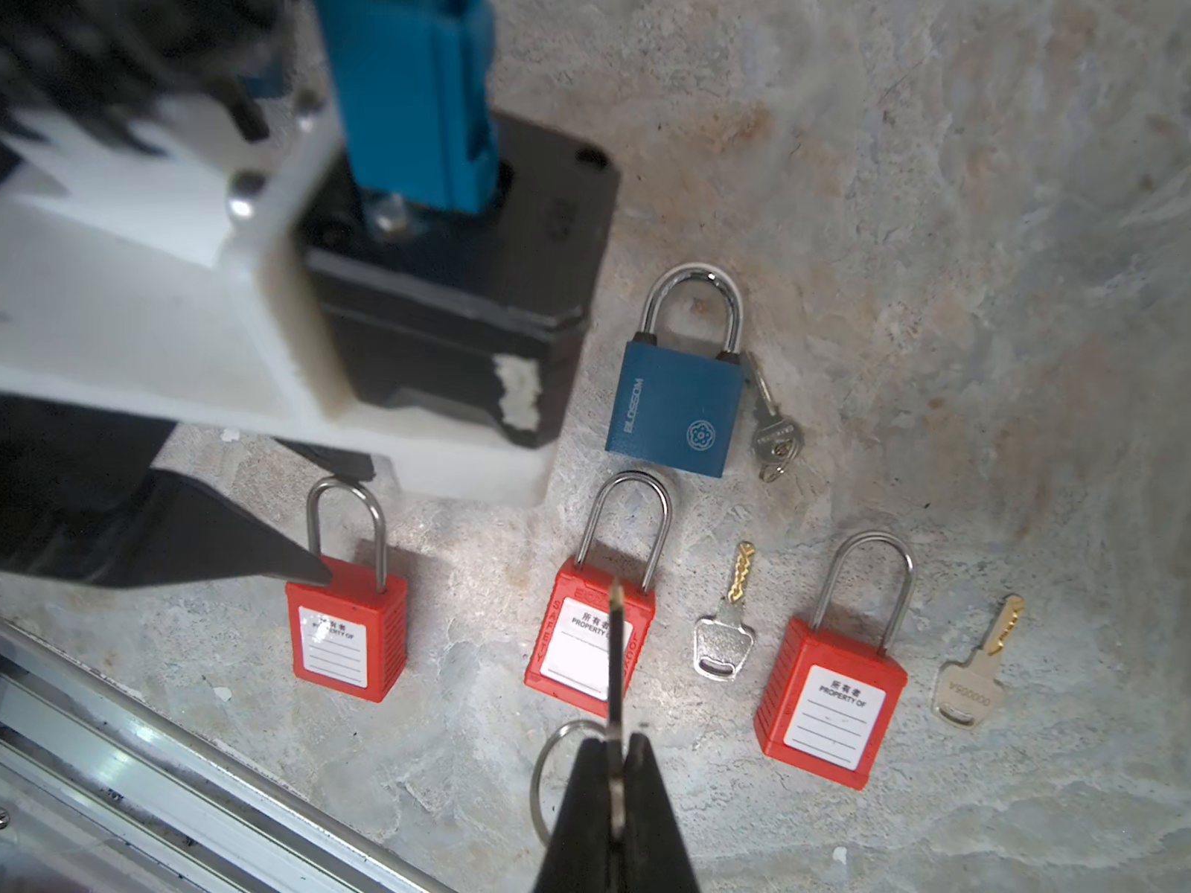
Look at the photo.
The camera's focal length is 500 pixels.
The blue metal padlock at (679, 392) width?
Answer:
Approx. 1.7 inches.
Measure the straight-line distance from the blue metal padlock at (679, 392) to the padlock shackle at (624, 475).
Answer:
Approx. 1.4 inches.
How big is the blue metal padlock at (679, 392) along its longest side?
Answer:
Approx. 2.8 inches.
